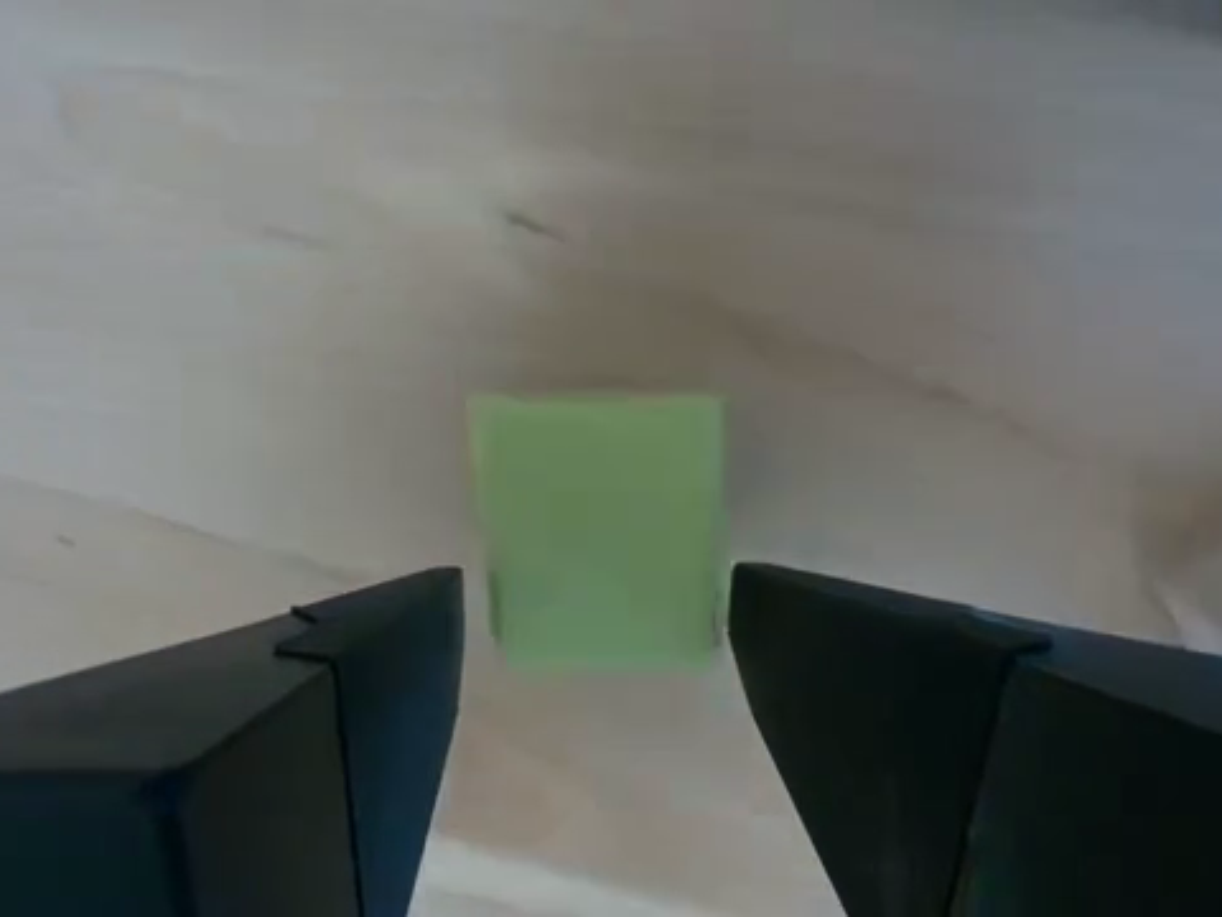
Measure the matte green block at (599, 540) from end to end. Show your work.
Physical size ≈ 3.6 cm
Endpoints: (599, 398), (599, 666)
Apparent size = 666 - 398 = 268 px
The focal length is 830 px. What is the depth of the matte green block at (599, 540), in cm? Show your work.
Depth = focal length * physical size / apparent size = 830 * 3.6 / 268 = 11.1 cm
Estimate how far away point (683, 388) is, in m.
0.12
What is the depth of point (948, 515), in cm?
12.7
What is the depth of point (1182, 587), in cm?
12.7
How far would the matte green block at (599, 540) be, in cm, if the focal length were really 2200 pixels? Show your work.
Depth = focal length * physical size / apparent size = 2200 * 3.6 / 268 = 29.6 cm
